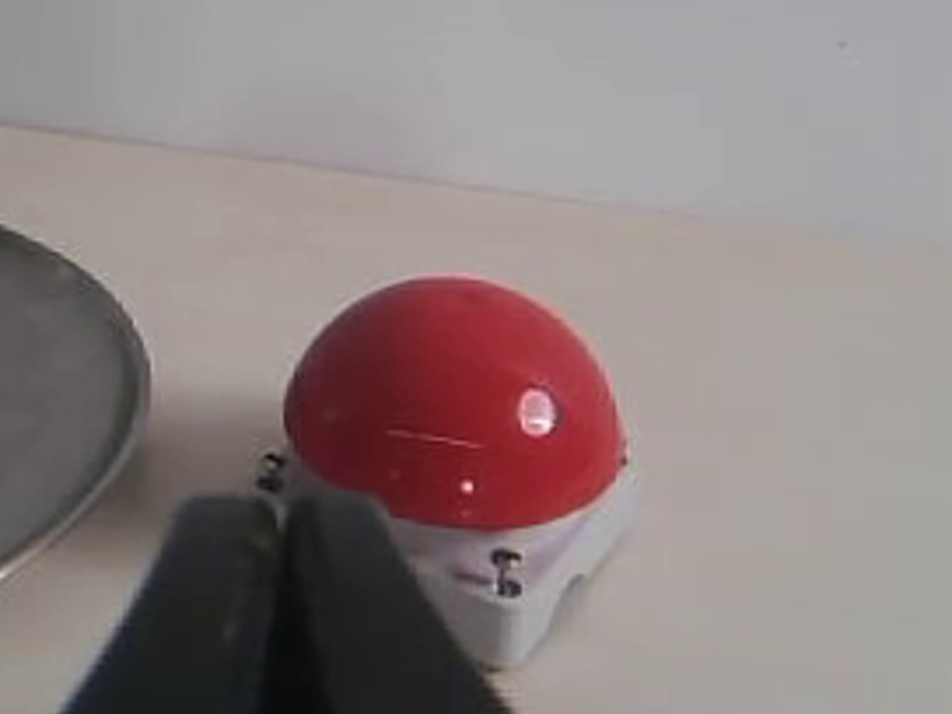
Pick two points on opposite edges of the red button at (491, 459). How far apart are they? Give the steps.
Physical size ≈ 9.6 cm
Edges: (343, 312), (596, 564)
Size in the image = sqrt((596 - 343)^2 + (564 - 312)^2) = 357 px
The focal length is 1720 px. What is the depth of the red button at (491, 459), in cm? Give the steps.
Distance = focal length * physical size / size in the image = 1720 * 9.6 / 357 = 46.3 cm
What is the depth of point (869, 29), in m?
0.661
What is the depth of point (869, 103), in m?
0.674
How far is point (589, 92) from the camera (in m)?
0.692
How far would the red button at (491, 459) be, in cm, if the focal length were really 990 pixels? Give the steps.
Distance = focal length * physical size / size in the image = 990 * 9.6 / 357 = 26.6 cm
